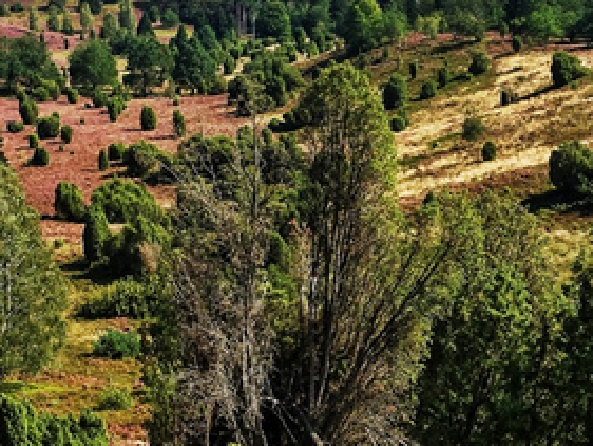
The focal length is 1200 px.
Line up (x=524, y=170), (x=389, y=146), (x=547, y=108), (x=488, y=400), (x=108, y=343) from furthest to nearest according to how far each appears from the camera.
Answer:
(x=547, y=108) > (x=524, y=170) > (x=108, y=343) > (x=488, y=400) > (x=389, y=146)

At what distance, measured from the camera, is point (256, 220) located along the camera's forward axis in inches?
580

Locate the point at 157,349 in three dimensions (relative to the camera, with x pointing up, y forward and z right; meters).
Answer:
(-1.83, 17.46, -2.04)

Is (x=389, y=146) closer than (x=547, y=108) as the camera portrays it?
Yes

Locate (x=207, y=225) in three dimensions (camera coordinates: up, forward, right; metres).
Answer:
(-0.03, 14.79, -1.12)

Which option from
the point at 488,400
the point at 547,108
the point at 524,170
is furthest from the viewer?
the point at 547,108

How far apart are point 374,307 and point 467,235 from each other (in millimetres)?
6396

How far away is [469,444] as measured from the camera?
73.3ft

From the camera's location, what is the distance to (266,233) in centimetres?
1476

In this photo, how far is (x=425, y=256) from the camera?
1635cm

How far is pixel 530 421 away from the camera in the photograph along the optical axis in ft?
70.8

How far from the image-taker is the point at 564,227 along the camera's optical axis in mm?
62815

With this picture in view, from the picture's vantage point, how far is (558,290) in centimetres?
2639

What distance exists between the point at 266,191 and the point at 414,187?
186 ft

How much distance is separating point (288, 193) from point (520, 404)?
845cm

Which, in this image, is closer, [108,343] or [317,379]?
[317,379]

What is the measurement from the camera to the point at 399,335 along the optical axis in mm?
15645

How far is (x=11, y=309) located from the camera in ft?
134

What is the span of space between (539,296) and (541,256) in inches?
355

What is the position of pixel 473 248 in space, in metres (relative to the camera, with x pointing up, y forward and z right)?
(-0.55, 27.71, 3.46)

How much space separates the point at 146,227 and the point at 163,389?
142 ft

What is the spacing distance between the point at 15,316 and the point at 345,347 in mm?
27510
